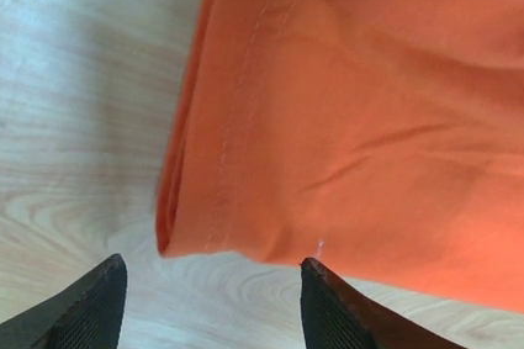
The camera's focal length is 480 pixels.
Query: Along the direction of approach, how far does the orange cloth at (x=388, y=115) lie ahead of the tips (cm)? Roughly is fine. Digits only.
Result: 3
Query: Left of the end effector or right of it, where's the orange cloth?
Result: right
